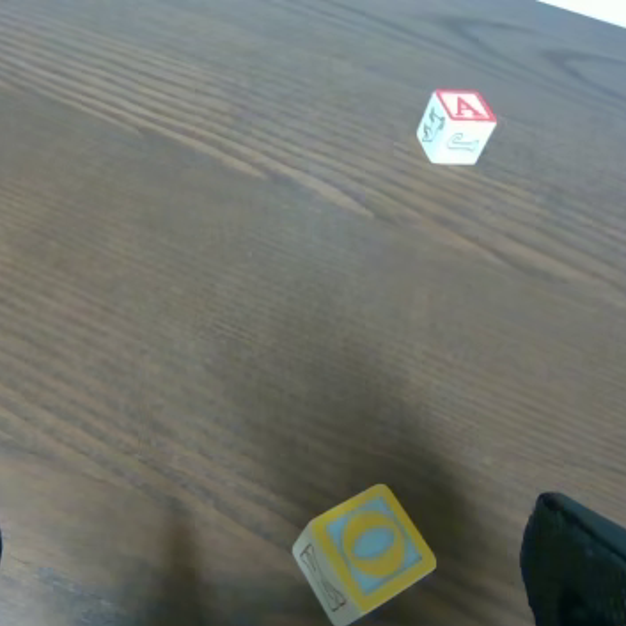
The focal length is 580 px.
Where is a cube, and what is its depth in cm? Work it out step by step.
Location: (364, 557)
Endpoints: (310, 585), (410, 521)
Span in pixels = √((410 - 310)² + (585 - 521)²) = 119 px
Physical span ≈ 3.8 cm
Distance from the camera = focal length × physical span / span in pixels = 580 × 3.8 / 119 = 18.5 cm
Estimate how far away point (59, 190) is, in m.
0.284
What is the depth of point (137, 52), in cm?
36.6
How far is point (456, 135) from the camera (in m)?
0.322
